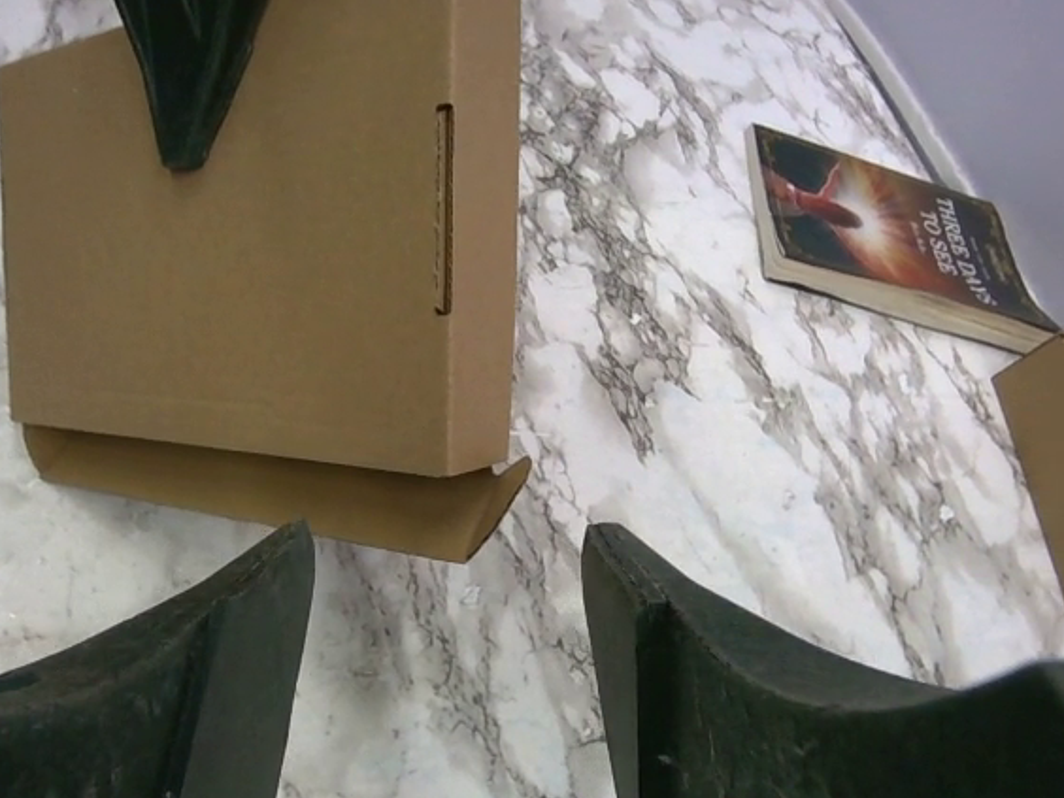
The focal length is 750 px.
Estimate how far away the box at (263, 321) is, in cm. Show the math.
Actual size ≈ 14.1 cm
Edges: (258, 35), (268, 522)
Size in the image = sqrt((268 - 258)^2 + (522 - 35)^2) = 487 px
Distance from the camera = focal length * actual size / size in the image = 750 * 14.1 / 487 = 21.7 cm
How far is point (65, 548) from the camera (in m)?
0.285
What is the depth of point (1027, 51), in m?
0.548
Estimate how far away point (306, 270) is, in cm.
20.3
